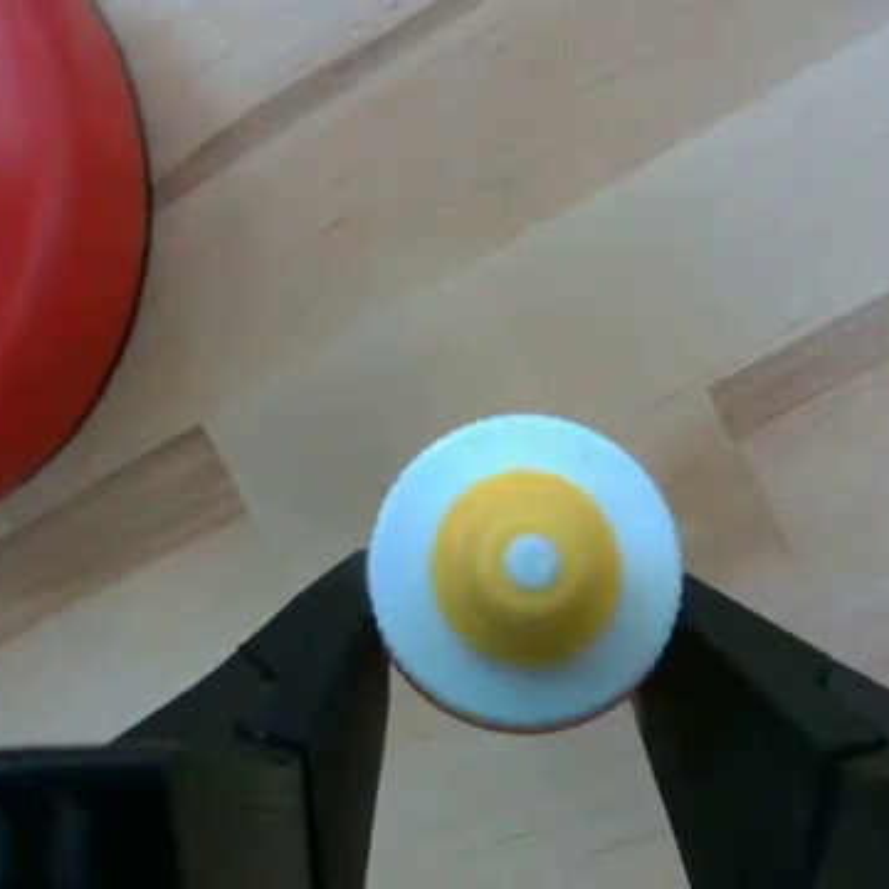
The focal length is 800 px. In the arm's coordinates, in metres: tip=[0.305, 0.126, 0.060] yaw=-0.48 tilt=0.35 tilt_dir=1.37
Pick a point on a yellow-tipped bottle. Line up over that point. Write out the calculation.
Yellow-tipped bottle: pixel (524, 574)
Where the gripper would land: (518, 592)
Offset right in the picture ≈ 0.001 m
Offset up in the picture ≈ 0.009 m
Picture right, in the arm's axes = (cos(yaw), sin(yaw)) = (cos(-0.48), sin(-0.48)) = (0.887, -0.462)
Picture up, in the arm's axes = (-sin(yaw), cos(yaw)) = (0.462, 0.887)
Move = offset right × picture right + offset up × picture up = 0.001 × (0.887, -0.462) + 0.009 × (0.462, 0.887) = (0.005, 0.008) m
Target = tip + move = (0.305, 0.126) + (0.005, 0.008) = (0.310, 0.134) m
Length of the move = √(0.005² + 0.008²) = 0.009 m
Lined up before moving (within 0.02 m)? 0.009 < 0.02, so yes
